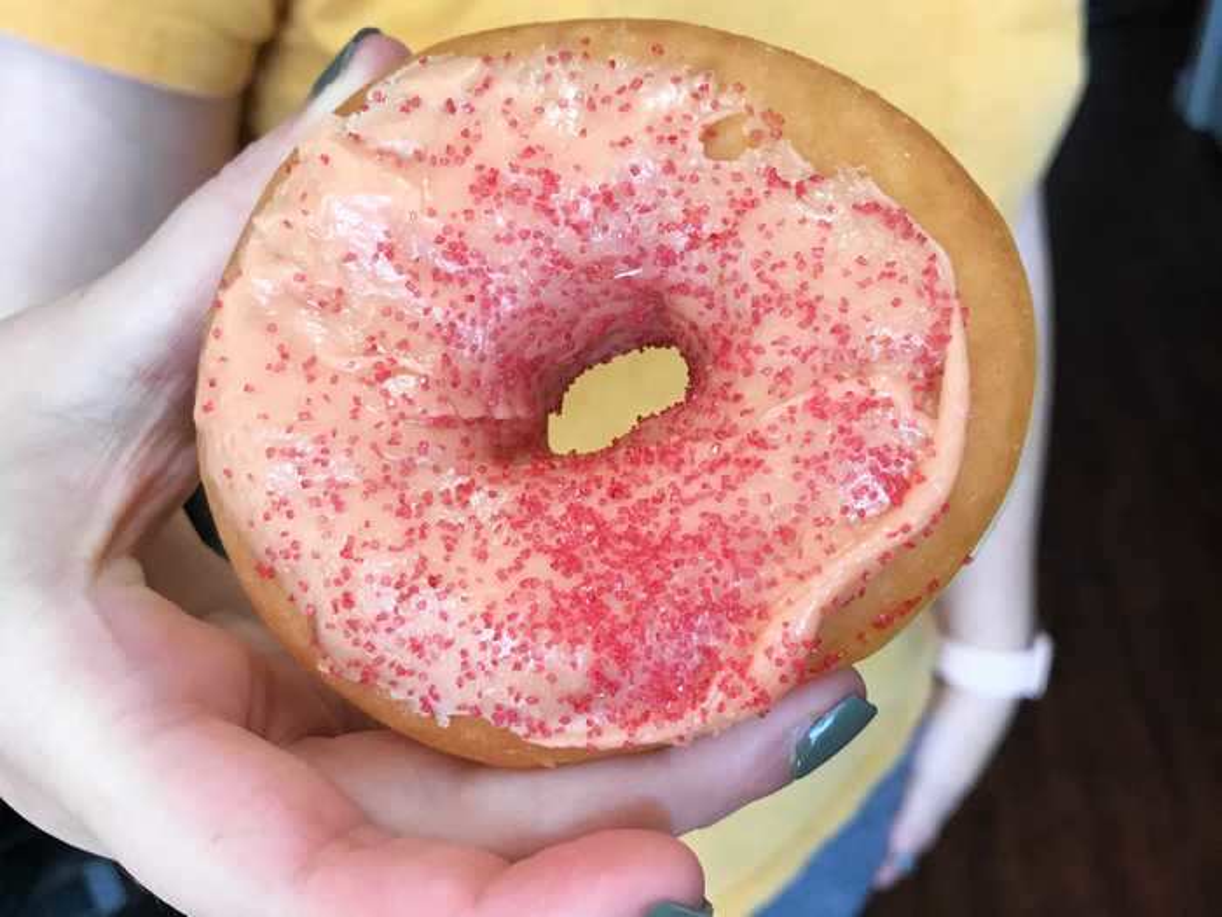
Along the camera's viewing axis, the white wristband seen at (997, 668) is 95 cm out.
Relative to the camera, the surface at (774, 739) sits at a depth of 61 cm.
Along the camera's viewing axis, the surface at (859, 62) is 71 cm out.
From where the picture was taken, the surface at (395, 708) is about 60 cm away.
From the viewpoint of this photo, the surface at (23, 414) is 64 cm away.
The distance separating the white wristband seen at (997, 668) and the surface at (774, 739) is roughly 37 cm.
